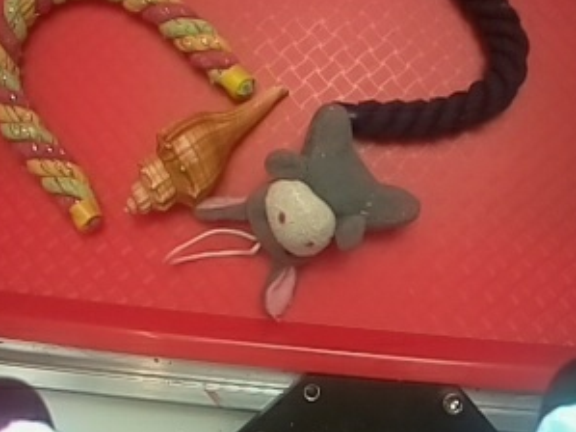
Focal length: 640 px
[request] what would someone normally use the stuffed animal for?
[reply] it's normally used as a soft toy for playing with or cuddling.
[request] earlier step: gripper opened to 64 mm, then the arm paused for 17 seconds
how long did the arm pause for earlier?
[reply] the arm paused for 17 seconds.
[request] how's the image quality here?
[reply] it's a bit soft and grainy, with a glare patch on the red surface near the top.
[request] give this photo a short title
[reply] plush toy, seashell and ropes on red
[request] If you measured straight from the shell seen at (203, 151) to the grey plush mouse seen at (307, 207) with a ruler, what would you get? No need to be exact.
[reply] 0.05 m
[request] Guess how far the point at (189, 122) is from the lens. No need to be exact.
[reply] 0.27 m
